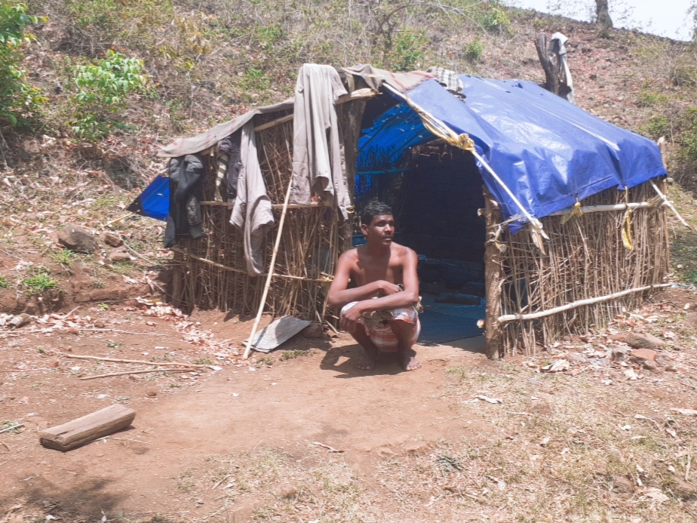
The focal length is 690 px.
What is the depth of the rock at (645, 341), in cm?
564.1
